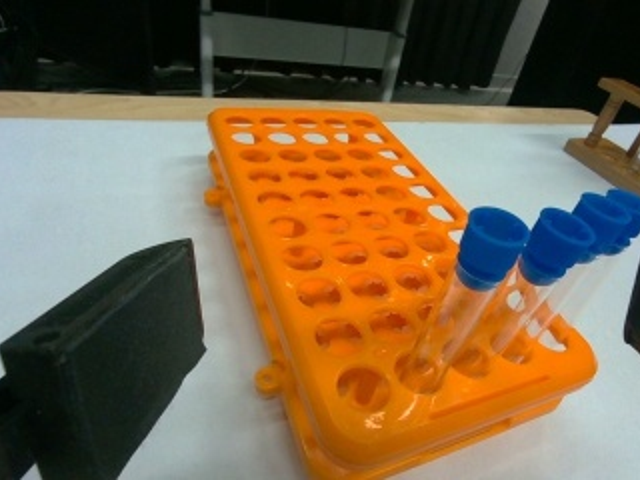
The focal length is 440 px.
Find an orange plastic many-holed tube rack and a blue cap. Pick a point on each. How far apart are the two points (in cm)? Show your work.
Orange plastic many-holed tube rack: pixel (347, 223), depth: about 22.1 cm
Blue cap: pixel (495, 239), depth: about 10.7 cm
Gap across the image: about 4.3 cm
Depth gap = 22.1 - 10.7 = 11.4 cm
Total distance = sqrt(gap across the image^2 + depth gap^2) = sqrt(4.3^2 + 11.4^2) = 12.2 cm
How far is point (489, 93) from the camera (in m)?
2.720
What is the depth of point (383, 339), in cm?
16.7
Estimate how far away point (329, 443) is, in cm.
13.4
